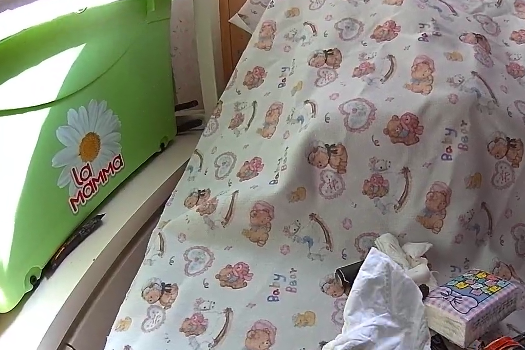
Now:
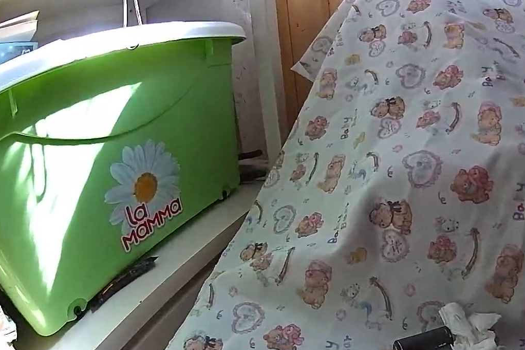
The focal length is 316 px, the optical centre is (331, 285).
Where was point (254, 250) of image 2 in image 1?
[198, 197]
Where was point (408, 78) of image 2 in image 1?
[346, 31]
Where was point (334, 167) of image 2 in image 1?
[272, 114]
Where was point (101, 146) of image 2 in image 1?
[48, 111]
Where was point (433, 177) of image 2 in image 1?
[368, 122]
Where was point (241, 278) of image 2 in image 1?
[188, 224]
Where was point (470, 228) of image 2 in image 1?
[401, 168]
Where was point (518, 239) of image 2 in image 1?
[446, 177]
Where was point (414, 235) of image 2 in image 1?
[350, 174]
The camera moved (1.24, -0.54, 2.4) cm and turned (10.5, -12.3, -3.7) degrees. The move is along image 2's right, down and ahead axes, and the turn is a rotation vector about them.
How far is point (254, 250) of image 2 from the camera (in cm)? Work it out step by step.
Match in image 1: (198, 197)
Lens distortion: too large to triangulate
Depth ≈ 33.9 cm
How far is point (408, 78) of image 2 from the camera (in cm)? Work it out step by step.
Match in image 1: (346, 31)
Lens distortion: too large to triangulate
Depth ≈ 27.3 cm
